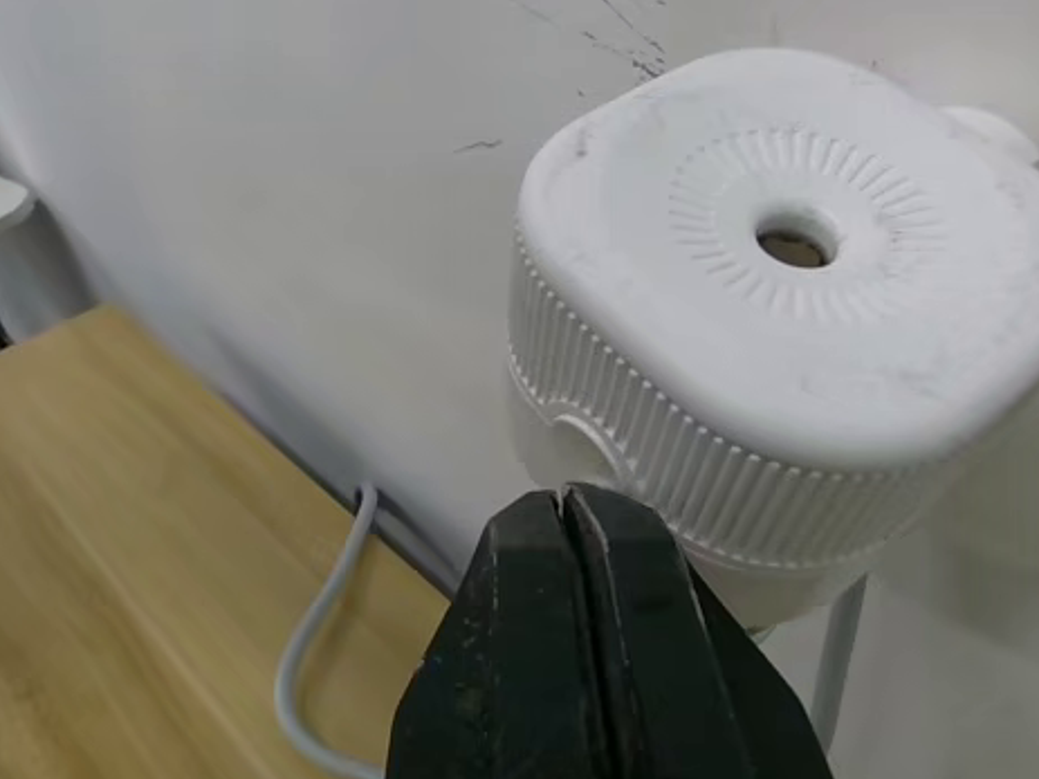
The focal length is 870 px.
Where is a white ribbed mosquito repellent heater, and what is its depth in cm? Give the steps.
Location: (795, 275)
Edge pixels: (573, 124), (960, 468)
Span in the image = √((960 - 573)² + (468 - 124)²) = 518 px
True span ≈ 5.6 cm
Distance = focal length · true span / span in the image = 870 · 5.6 / 518 = 9.4 cm
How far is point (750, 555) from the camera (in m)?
0.090
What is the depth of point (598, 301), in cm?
9.1
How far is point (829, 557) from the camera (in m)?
0.091
